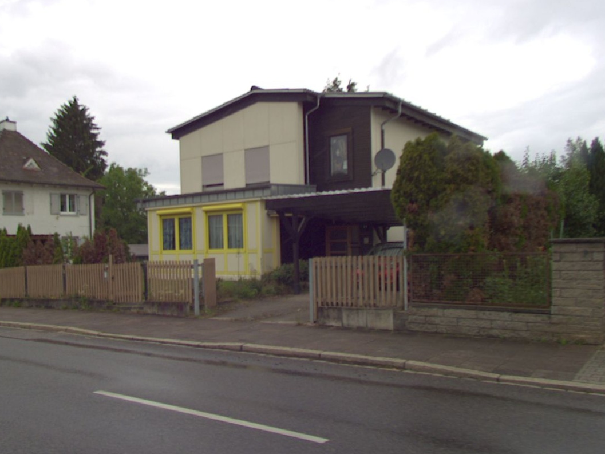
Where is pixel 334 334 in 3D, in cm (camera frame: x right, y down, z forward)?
(53, 182, 1012)

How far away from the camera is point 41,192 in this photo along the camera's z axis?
32871mm

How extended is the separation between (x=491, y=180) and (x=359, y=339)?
3498 millimetres

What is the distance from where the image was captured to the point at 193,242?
73.5 ft

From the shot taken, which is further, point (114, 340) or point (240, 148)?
point (240, 148)

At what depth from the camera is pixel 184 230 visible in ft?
75.1

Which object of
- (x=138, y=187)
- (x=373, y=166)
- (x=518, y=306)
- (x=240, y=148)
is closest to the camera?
(x=518, y=306)

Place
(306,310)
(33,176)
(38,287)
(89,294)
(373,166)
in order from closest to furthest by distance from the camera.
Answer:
(306,310)
(89,294)
(38,287)
(373,166)
(33,176)

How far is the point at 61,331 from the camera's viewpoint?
11.7 m

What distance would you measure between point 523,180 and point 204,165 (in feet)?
53.2

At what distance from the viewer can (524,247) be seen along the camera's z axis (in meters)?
11.3

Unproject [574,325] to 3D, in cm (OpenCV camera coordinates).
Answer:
(377, 137, 880)

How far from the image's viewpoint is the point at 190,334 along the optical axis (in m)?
10.8

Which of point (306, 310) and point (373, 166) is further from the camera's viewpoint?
point (373, 166)

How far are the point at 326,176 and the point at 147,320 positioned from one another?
1219 cm

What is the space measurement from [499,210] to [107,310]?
31.0 feet

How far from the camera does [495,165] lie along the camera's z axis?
1102cm

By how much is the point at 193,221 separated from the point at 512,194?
45.1 ft

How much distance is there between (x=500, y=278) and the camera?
407 inches

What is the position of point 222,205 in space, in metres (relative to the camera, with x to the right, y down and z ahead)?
(-3.03, -0.79, 21.57)

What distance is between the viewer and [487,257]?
10023 mm

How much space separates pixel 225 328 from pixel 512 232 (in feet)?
17.9
